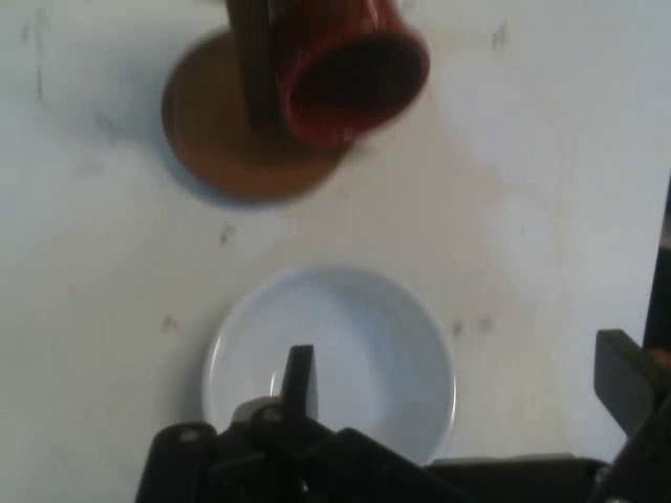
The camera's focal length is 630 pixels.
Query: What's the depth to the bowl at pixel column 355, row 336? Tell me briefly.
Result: Roughly 41.4 cm from the viewpoint.
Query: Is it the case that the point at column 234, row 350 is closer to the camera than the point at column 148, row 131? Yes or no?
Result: Yes.
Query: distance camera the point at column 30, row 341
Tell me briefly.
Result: Around 42.8 cm.
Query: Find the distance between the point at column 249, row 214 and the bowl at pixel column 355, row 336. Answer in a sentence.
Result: The distance is about 12.0 cm.
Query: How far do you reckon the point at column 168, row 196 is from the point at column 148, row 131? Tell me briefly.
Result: Best guess: 5.6 cm.
